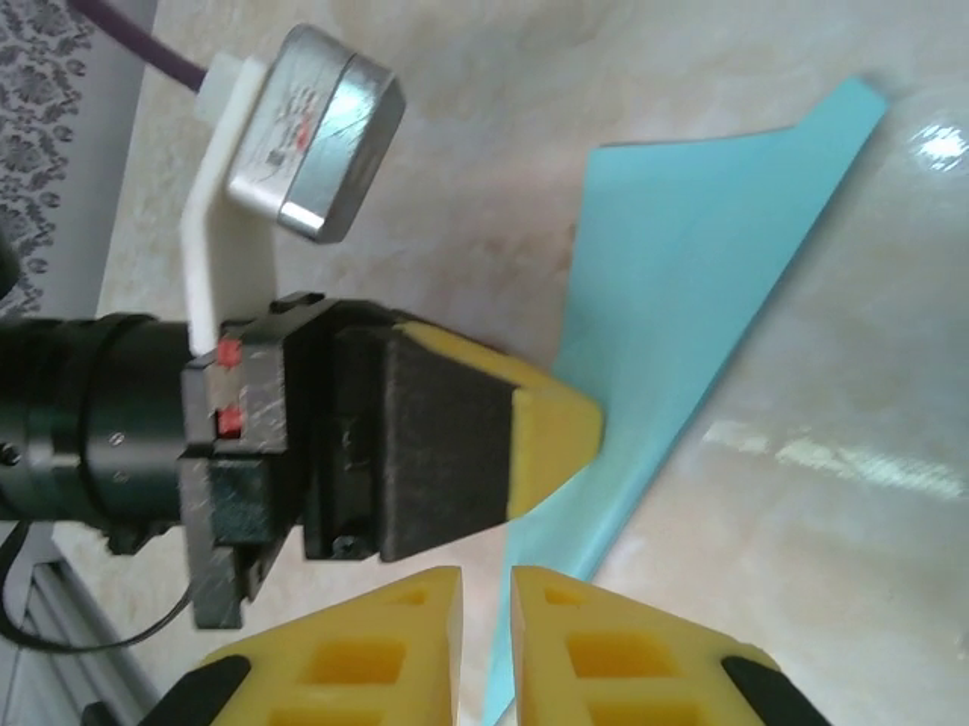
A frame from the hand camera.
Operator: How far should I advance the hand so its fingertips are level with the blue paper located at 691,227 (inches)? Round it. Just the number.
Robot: 4
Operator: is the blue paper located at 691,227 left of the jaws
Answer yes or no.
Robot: No
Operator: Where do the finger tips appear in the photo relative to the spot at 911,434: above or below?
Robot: Below
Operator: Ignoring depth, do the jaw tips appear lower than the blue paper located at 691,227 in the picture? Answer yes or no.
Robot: Yes
